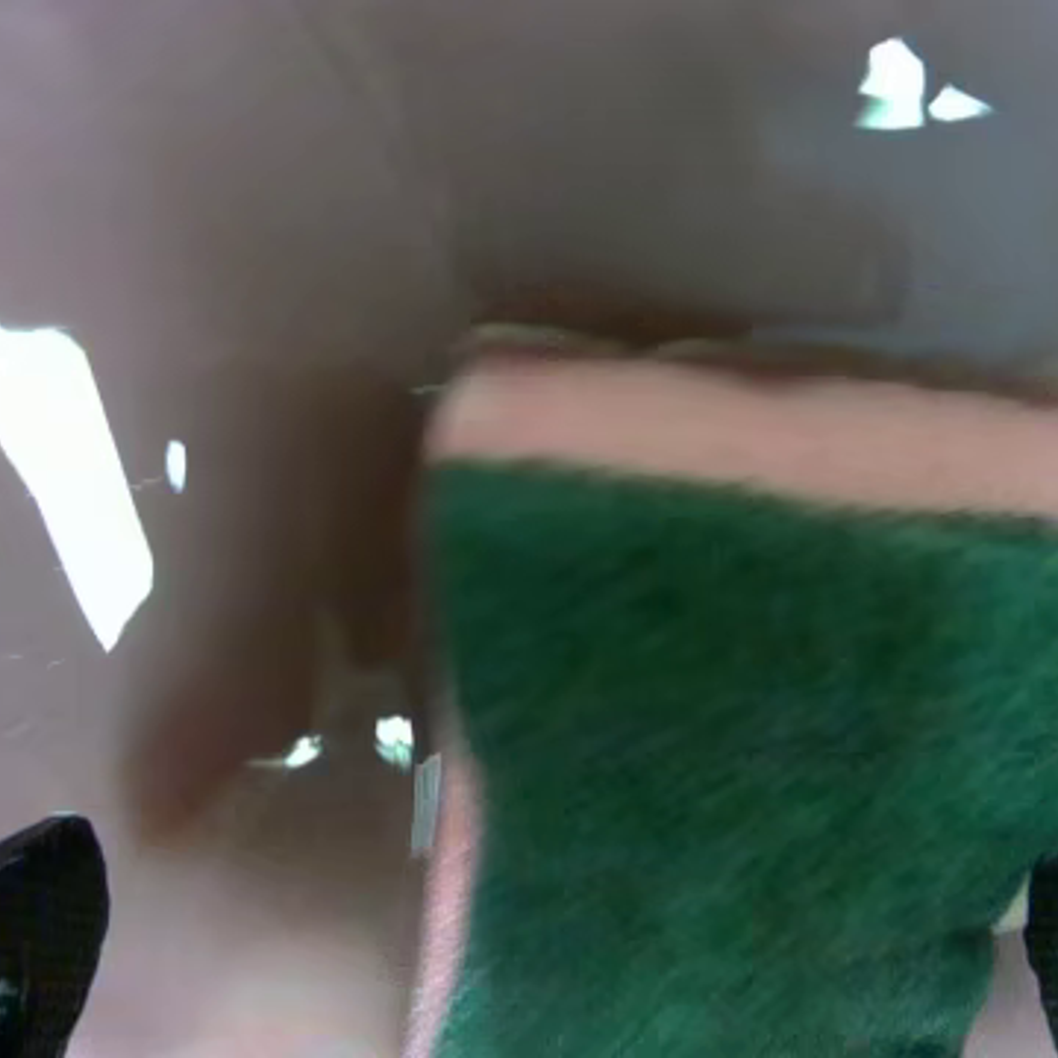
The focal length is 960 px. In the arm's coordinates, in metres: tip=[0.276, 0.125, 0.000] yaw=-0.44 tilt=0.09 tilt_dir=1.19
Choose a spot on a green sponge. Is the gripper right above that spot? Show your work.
Green sponge: pixel (800, 736)
Going straight down, the gripper lands at: (558, 831)
Gap right in the image ≈ 0.018 m
Gap up in the image ≈ 0.026 m
Image right, in the arm's axes = (cos(yaw), sin(yaw)) = (cos(-0.44), sin(-0.44)) = (0.905, -0.426)
Image up, in the arm's axes = (-sin(yaw), cos(yaw)) = (0.426, 0.905)
Move = gap right × image right + gap up × image up = 0.018 × (0.905, -0.426) + 0.026 × (0.426, 0.905) = (0.027, 0.016) m
Goal = tip + move = (0.276, 0.125) + (0.027, 0.016) = (0.303, 0.141) m
Distance to move = √(0.027² + 0.016²) = 0.031 m
Lined up (within 0.02 m)? 0.031 ≥ 0.02, so no
